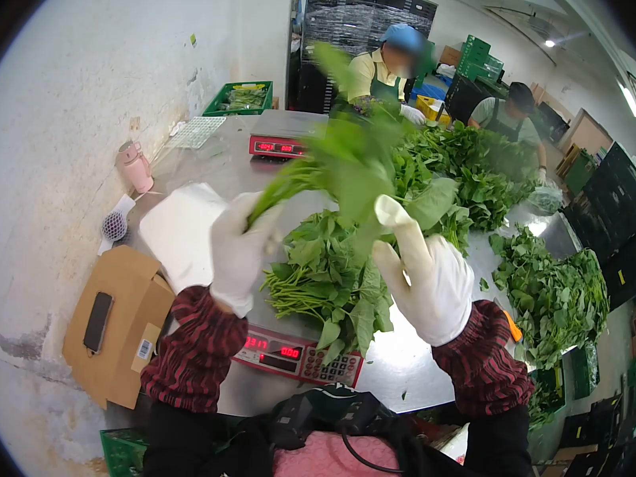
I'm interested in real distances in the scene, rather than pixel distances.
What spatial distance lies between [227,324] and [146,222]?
0.661 meters

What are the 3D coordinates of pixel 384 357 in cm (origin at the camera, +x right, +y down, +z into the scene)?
(17.4, 30.9, 56.3)

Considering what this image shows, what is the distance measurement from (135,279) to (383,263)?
61.9 centimetres

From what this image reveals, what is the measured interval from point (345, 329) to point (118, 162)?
985 millimetres

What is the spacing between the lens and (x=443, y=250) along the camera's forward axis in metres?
0.175

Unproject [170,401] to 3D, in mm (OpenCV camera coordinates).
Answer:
(-190, 202, 214)

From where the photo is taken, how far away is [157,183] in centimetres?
85.6

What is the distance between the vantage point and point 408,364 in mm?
557

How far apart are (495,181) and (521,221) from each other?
1.348 ft

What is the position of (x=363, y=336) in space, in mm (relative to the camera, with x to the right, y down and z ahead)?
(81, 173, 404)

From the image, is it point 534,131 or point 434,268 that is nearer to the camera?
point 434,268

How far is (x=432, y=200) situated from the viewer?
0.295 m

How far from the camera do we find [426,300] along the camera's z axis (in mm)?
167

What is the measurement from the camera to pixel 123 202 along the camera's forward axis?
66.7 cm

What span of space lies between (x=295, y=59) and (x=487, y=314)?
3.453 meters

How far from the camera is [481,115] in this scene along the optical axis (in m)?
1.276

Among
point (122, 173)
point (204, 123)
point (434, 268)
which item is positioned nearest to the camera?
point (434, 268)

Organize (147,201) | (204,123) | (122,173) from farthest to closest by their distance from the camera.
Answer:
(204,123) > (147,201) > (122,173)

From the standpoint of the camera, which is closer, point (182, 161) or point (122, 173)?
point (122, 173)

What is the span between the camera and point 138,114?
0.746 m

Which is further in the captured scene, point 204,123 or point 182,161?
point 204,123

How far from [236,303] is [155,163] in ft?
3.449

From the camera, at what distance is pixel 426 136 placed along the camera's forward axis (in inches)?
45.36
